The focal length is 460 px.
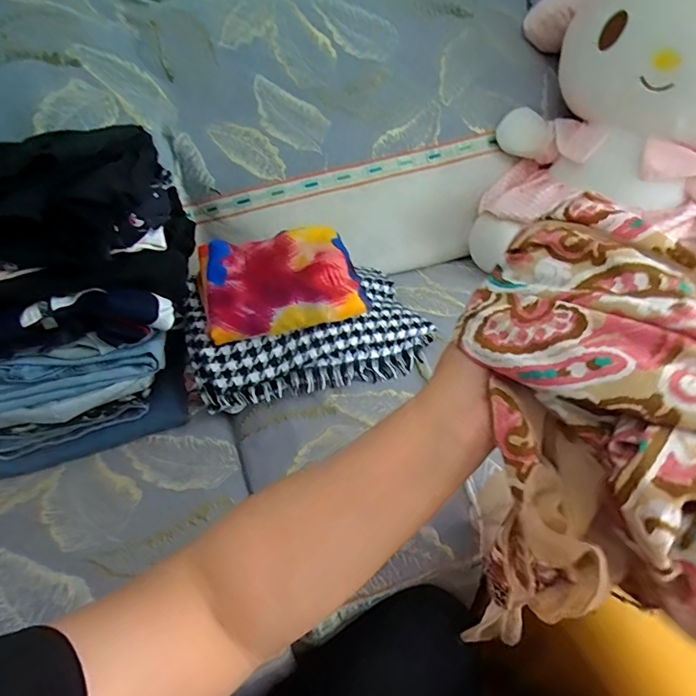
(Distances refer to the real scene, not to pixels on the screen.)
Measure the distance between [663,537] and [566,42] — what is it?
944 mm

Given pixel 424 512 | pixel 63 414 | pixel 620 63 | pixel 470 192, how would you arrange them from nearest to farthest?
pixel 424 512 → pixel 63 414 → pixel 620 63 → pixel 470 192

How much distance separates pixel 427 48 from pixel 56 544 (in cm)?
103.9

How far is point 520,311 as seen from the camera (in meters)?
0.283

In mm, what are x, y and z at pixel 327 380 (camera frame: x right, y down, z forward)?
(-29, 47, 649)

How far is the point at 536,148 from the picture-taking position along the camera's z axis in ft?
2.890

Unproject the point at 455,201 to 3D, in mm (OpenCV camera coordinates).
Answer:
(209, -285, 887)

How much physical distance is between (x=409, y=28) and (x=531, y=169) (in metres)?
0.373

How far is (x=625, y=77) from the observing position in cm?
72.2

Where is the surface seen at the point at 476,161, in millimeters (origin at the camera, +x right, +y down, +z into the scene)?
(251, -365, 889)

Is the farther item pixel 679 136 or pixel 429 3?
pixel 429 3

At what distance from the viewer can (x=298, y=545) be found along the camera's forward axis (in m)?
0.282

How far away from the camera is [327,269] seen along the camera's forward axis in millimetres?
646

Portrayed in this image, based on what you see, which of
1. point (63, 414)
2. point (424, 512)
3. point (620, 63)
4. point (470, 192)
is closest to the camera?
point (424, 512)

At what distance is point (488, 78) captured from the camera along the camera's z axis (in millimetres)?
918

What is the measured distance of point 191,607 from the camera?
0.275 meters

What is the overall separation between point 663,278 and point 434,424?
0.157 m

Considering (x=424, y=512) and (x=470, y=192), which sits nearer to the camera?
(x=424, y=512)

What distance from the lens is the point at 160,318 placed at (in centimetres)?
58.4

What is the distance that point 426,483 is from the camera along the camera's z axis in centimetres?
28.5

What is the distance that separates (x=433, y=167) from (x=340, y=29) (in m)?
0.313

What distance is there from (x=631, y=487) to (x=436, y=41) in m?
0.972

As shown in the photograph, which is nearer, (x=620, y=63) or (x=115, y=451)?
(x=115, y=451)
